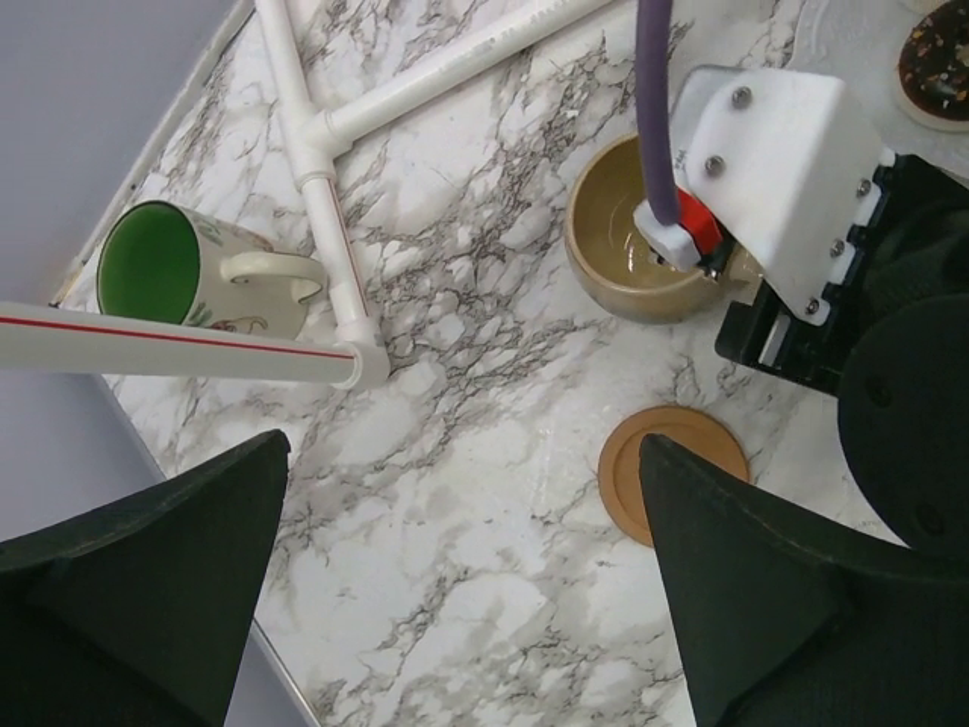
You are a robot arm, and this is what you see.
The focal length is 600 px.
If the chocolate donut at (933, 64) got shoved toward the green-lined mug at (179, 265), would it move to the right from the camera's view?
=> no
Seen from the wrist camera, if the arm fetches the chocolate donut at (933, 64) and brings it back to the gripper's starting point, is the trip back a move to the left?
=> yes
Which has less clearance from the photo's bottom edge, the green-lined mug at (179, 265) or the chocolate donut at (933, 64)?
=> the green-lined mug
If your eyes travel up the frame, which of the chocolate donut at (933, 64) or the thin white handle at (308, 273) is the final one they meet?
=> the chocolate donut
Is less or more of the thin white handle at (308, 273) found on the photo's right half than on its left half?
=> less
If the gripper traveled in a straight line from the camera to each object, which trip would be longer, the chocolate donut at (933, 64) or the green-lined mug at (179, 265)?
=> the green-lined mug
